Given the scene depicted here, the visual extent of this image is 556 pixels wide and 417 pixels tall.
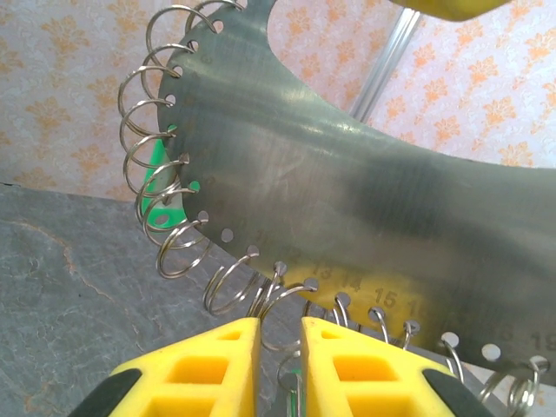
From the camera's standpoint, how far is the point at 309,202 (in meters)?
0.099

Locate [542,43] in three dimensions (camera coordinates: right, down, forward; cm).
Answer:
(44.7, -27.8, 57.7)

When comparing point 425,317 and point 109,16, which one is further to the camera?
point 109,16

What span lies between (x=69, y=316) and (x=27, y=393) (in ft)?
0.280

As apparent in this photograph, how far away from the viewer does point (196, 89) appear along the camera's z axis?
4.22 inches

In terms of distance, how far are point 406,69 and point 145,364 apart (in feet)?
2.818

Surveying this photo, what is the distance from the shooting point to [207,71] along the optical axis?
0.107 metres

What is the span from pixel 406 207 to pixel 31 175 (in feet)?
2.162

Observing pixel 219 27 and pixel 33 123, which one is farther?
pixel 33 123

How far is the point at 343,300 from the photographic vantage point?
96mm

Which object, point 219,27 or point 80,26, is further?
point 80,26

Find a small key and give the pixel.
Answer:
(294, 406)

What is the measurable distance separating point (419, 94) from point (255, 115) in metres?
0.750

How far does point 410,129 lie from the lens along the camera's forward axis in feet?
2.474

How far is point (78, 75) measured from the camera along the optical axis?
52.5 centimetres

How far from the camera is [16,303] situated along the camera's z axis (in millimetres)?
332

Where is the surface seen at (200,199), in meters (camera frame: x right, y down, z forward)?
(-0.025, -0.002, 0.106)

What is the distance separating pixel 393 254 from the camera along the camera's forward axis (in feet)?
0.304

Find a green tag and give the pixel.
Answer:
(177, 214)
